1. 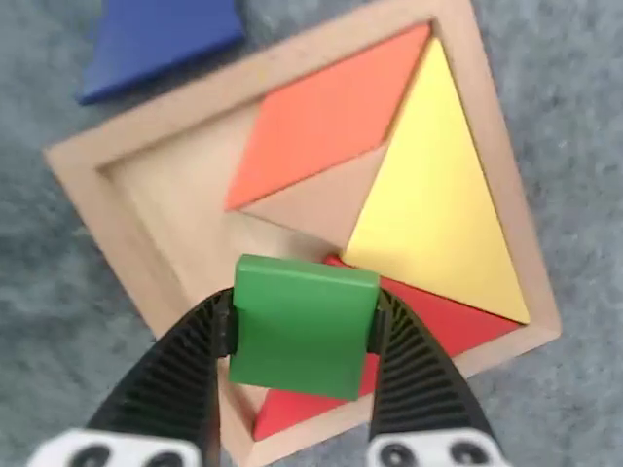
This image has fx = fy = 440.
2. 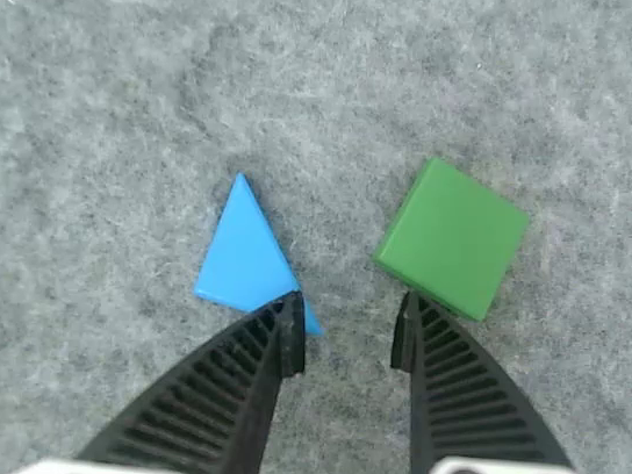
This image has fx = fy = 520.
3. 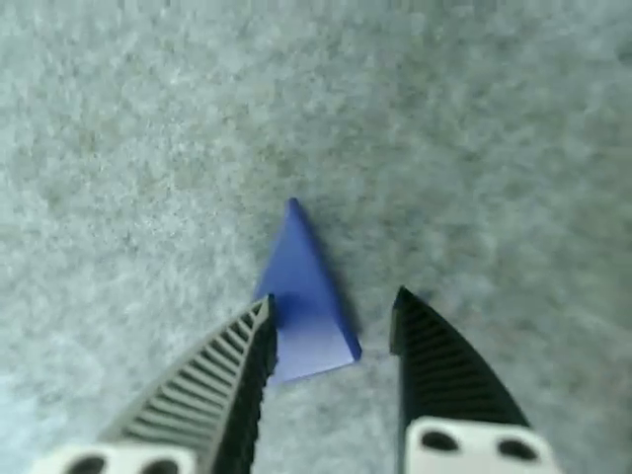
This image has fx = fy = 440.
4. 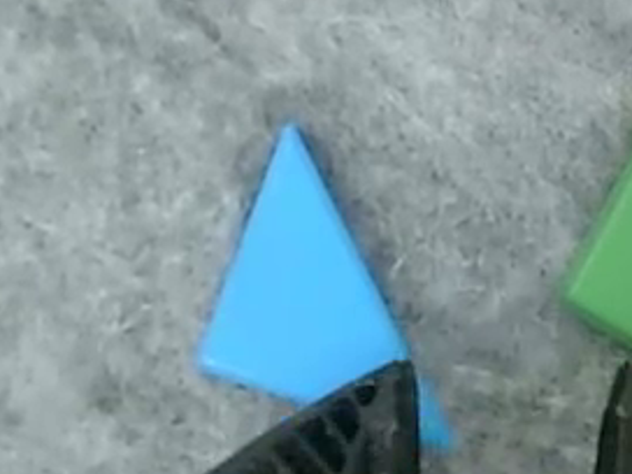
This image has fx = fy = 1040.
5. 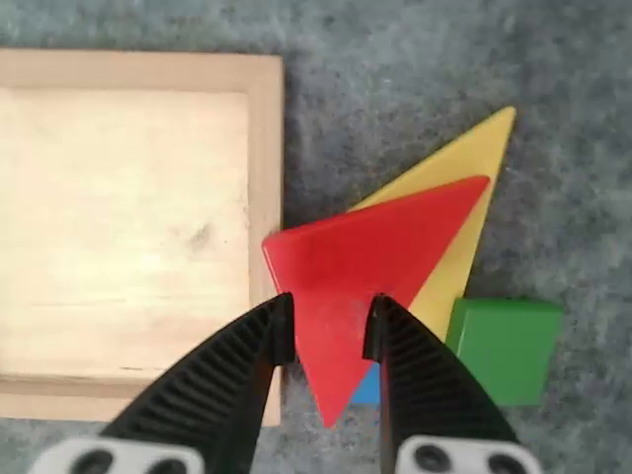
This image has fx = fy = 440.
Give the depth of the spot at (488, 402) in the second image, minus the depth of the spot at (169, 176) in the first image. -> -44 millimeters
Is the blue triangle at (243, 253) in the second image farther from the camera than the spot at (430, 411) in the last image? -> yes
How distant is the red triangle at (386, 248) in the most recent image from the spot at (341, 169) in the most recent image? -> roughly 30 millimeters
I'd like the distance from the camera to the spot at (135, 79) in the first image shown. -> roughly 128 millimeters
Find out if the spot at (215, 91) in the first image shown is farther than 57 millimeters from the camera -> yes
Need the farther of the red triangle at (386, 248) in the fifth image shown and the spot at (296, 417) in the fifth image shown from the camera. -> the spot at (296, 417) in the fifth image shown
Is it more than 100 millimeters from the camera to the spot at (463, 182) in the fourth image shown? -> yes
